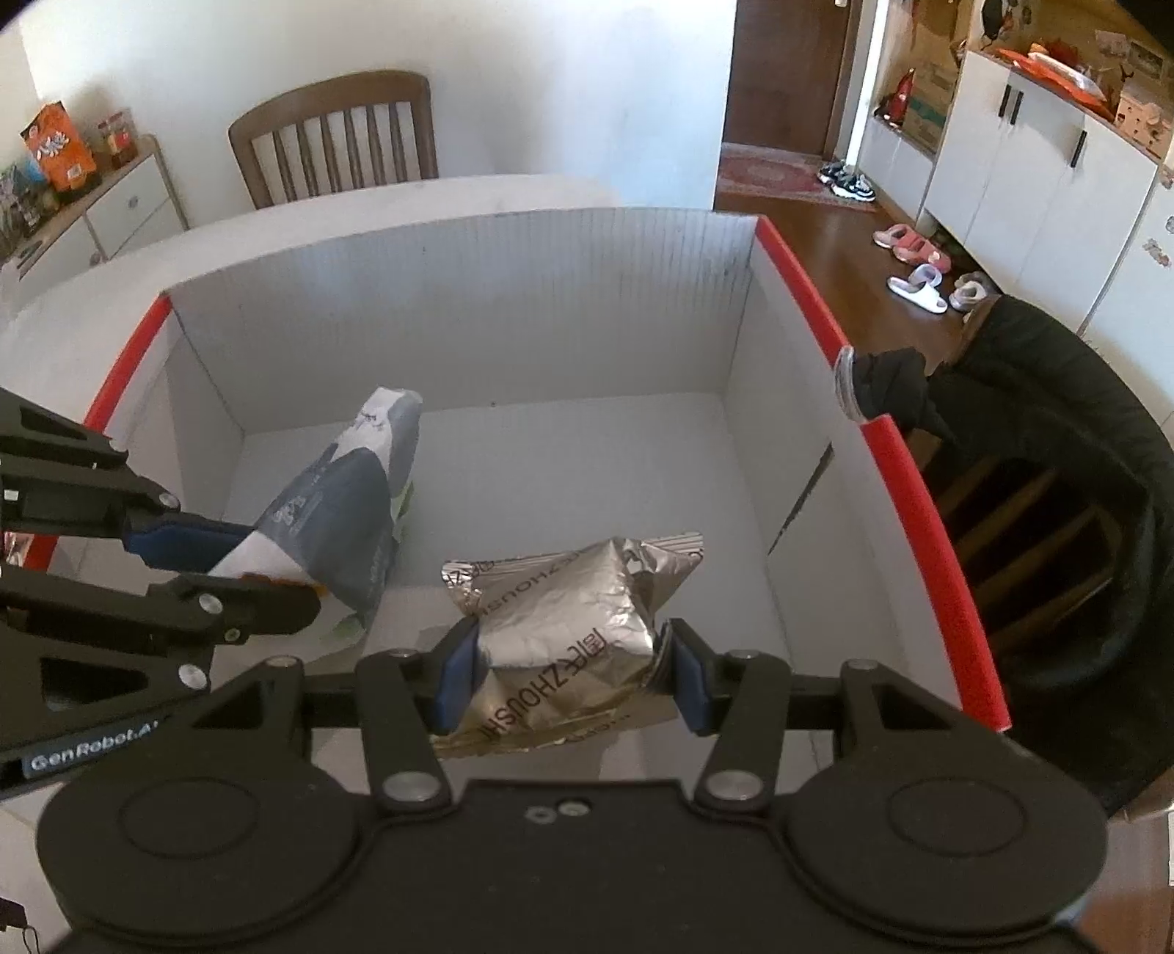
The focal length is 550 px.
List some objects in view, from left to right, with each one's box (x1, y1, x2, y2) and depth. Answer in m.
white cardboard box: [86, 208, 1007, 784]; 0.271 m
white cabinet: [117, 202, 183, 257]; 0.893 m
brown wooden chair: [228, 70, 438, 209]; 0.794 m
black sneaker: [830, 172, 875, 203]; 2.022 m
white cabinet: [857, 117, 933, 222]; 1.834 m
pink slipper: [872, 223, 916, 250]; 1.797 m
white slipper: [888, 265, 947, 315]; 1.586 m
pink slipper: [892, 236, 952, 274]; 1.704 m
brown wooden chair: [907, 297, 1121, 660]; 0.369 m
white slipper: [949, 280, 989, 313]; 1.549 m

